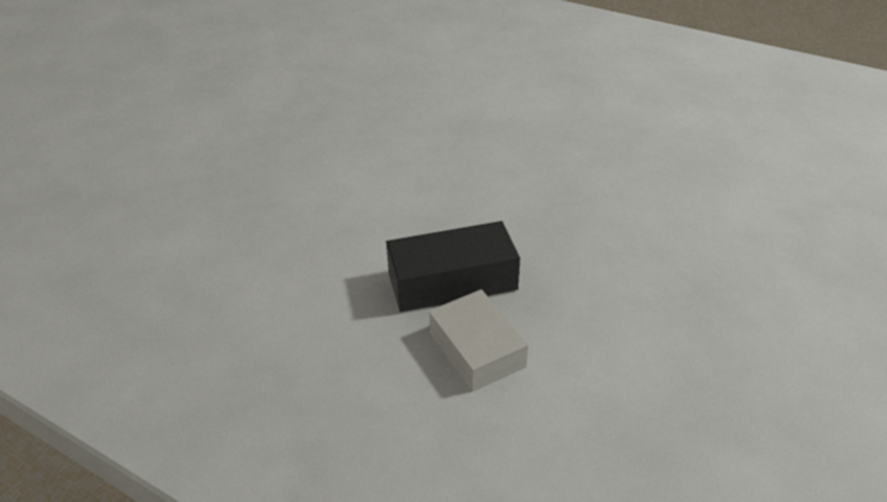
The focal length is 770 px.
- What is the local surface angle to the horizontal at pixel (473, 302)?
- 0 deg
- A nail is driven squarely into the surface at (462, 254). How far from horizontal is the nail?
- 90 deg
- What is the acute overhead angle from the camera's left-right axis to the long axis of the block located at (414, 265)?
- 14 deg
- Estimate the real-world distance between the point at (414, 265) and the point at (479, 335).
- 0.056 m
